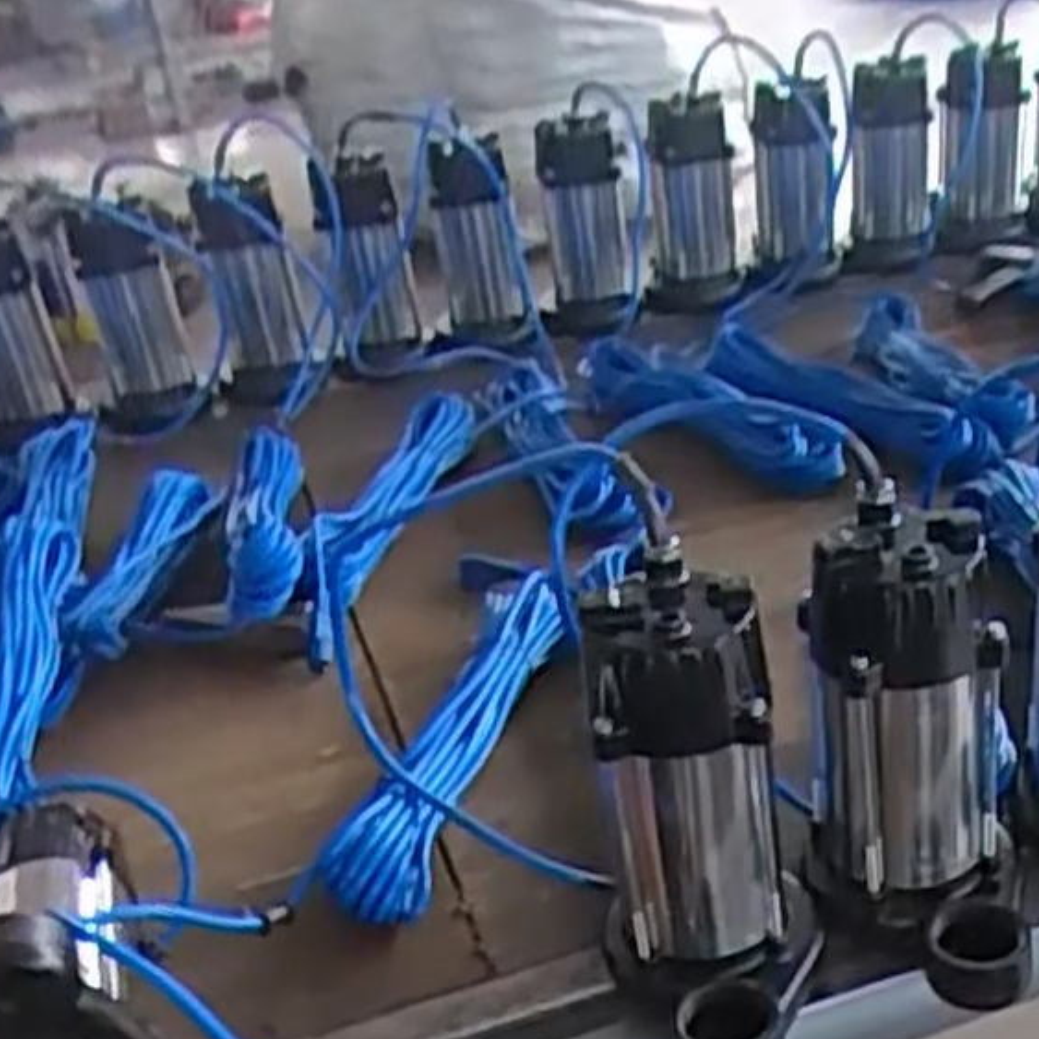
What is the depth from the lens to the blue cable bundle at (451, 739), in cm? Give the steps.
Edge pixels: (558, 602), (343, 912)
Physical size across the view ≈ 26.4 cm
Apparent size = sqrt((558 - 343)^2 + (912 - 602)^2) = 377 px
Focal length ≈ 1450 px
Distance from the camera = focal length * physical size / apparent size = 1450 * 26.4 / 377 = 101.5 cm
